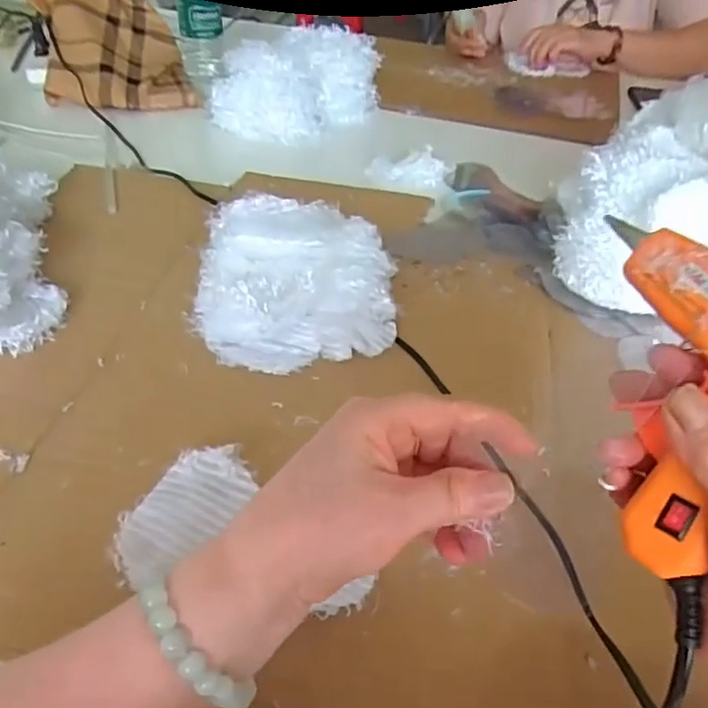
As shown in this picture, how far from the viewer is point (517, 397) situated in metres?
0.50

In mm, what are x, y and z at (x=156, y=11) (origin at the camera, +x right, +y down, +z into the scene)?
(-311, -539, 991)

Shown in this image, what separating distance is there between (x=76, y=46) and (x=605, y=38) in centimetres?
88.4

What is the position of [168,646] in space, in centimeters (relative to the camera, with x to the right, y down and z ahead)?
(-6.6, 10.4, 22.3)

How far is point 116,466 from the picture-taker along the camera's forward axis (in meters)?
0.41

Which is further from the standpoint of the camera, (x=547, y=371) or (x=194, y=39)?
(x=194, y=39)

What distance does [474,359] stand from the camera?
536 mm

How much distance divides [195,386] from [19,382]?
0.440 ft

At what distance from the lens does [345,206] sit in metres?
0.72

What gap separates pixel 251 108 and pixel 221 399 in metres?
0.51

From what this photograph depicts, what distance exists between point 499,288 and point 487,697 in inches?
14.64

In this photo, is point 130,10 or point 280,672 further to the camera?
point 130,10

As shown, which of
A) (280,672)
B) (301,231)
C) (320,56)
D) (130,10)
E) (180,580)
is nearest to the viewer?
(180,580)

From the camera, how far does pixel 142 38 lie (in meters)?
0.97

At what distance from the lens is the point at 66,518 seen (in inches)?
15.10

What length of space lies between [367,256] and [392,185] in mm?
255

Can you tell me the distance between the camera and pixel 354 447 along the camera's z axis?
9.97 inches

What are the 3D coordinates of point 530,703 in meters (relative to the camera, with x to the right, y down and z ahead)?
(0.091, 0.179, 0.323)

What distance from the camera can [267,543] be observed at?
0.790ft

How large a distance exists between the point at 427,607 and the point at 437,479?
132mm

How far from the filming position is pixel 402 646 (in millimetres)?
339

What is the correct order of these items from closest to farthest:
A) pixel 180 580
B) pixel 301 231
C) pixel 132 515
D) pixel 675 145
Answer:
pixel 180 580 → pixel 132 515 → pixel 301 231 → pixel 675 145
